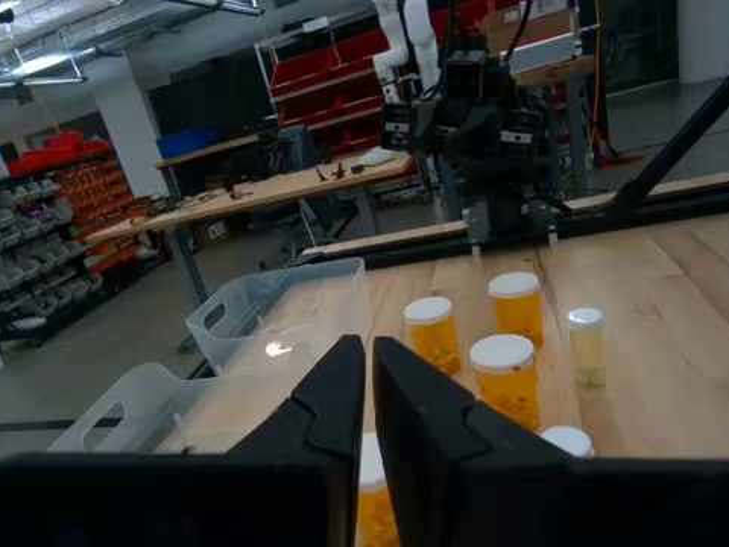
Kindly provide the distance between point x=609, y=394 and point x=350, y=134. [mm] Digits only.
3412
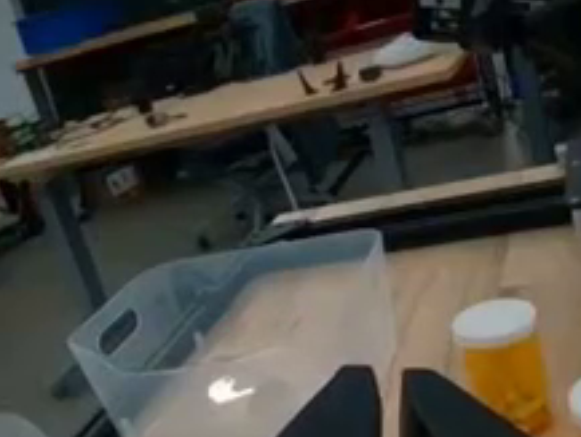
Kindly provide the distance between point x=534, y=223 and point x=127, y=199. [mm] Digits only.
4371
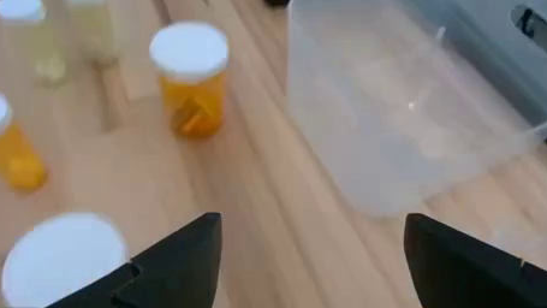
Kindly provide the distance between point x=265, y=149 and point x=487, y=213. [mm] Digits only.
160
